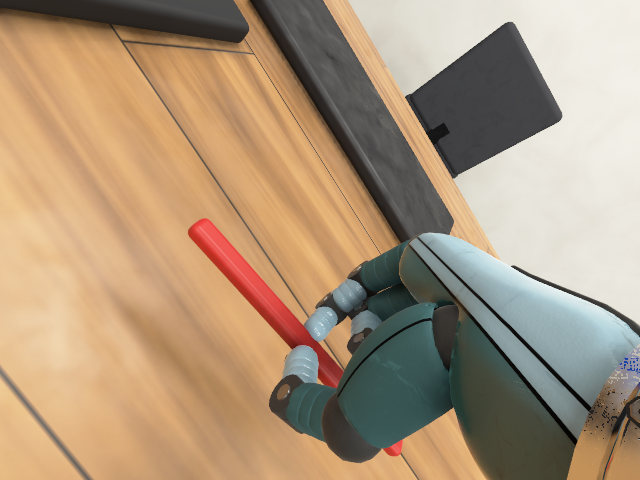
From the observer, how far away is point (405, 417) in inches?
2.98

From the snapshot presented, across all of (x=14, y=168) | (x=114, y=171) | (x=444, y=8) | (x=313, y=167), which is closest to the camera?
(x=14, y=168)

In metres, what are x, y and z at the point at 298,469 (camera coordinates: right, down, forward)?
(-0.012, 0.131, 0.182)

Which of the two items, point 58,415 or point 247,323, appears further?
point 247,323

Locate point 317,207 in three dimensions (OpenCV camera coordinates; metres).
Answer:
(-0.002, -0.030, 0.296)

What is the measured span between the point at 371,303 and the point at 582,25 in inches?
102.27

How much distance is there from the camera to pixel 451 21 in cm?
211.7

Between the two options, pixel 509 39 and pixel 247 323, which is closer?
pixel 247 323

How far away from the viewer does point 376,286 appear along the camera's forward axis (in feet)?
0.461

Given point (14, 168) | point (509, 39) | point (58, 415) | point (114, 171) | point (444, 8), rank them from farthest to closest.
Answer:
point (444, 8)
point (509, 39)
point (114, 171)
point (14, 168)
point (58, 415)

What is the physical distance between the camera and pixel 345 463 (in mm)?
207

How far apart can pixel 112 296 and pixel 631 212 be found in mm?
2882

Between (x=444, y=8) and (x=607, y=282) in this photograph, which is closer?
(x=444, y=8)

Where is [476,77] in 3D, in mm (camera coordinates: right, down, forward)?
(706, -733, 1439)

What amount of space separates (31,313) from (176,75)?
18.4 centimetres

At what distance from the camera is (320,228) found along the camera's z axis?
11.29 inches

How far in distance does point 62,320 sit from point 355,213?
262 millimetres

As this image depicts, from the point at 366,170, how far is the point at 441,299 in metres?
0.301

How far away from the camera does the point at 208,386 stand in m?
0.165

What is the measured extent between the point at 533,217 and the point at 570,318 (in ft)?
9.074

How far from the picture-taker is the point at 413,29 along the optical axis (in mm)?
2233

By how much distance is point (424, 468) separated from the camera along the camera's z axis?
260 millimetres

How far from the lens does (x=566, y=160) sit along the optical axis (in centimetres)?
212.9
